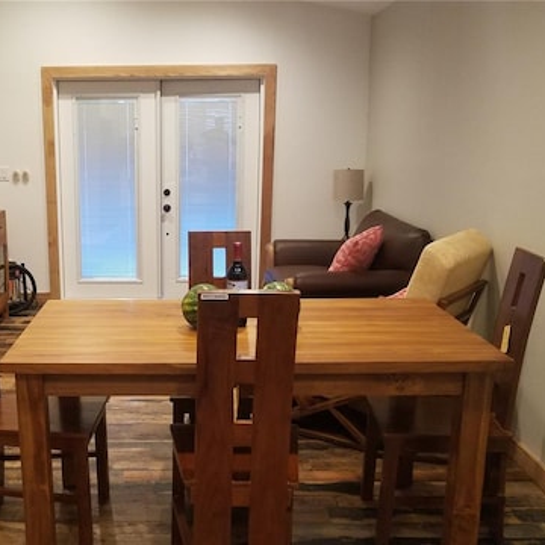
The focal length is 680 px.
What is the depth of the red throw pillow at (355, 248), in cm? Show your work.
Opposite edges: (327, 271), (382, 226)
Physical size ≈ 43.3 cm
Size in pixels = √((382 - 327)² + (271 - 226)²) = 71 px
Distance = focal length · physical size / size in pixels = 680 · 43.3 / 71 = 414.7 cm
